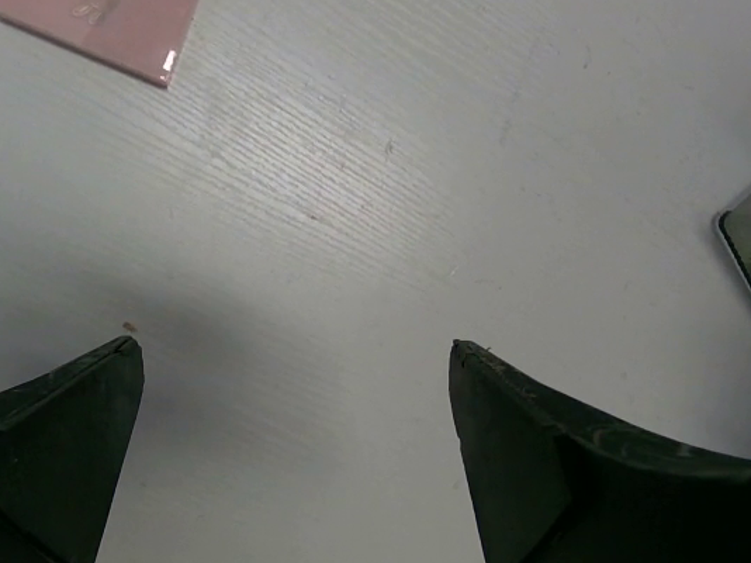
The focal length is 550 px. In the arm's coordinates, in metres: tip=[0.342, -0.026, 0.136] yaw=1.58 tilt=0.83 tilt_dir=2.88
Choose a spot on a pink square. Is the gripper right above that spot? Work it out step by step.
Pink square: pixel (99, 10)
Where the gripper would land: (231, 300)
Gap right in the picture ≈ -0.057 m
Gap up in the picture ≈ 0.127 m
Picture right, in the arm's axes = (cos(yaw), sin(yaw)) = (cos(1.58), sin(1.58)) = (-0.009, 1.000)
Picture up, in the arm's axes = (-sin(yaw), cos(yaw)) = (-1.000, -0.009)
Move = gap right × picture right + gap up × picture up = -0.057 × (-0.009, 1.000) + 0.127 × (-1.000, -0.009) = (-0.126, -0.058) m
Target = tip + move = (0.342, -0.026) + (-0.126, -0.058) = (0.216, -0.084) m
Length of the move = √((-0.126)² + (-0.058)²) = 0.139 m
Lined up (within 0.02 m)? 0.139 ≥ 0.02, so no
